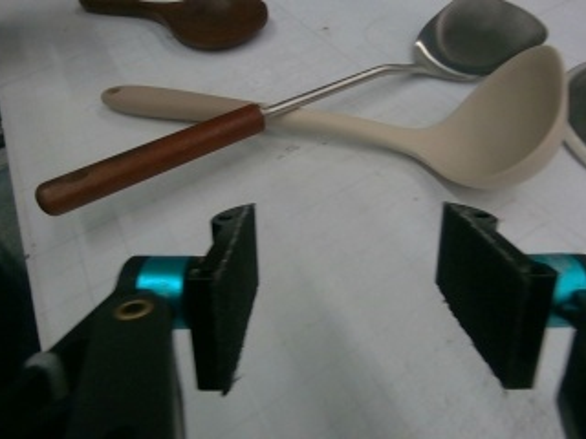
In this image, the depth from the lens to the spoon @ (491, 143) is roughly 21 centimetres.
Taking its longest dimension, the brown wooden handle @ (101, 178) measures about 12 centimetres.
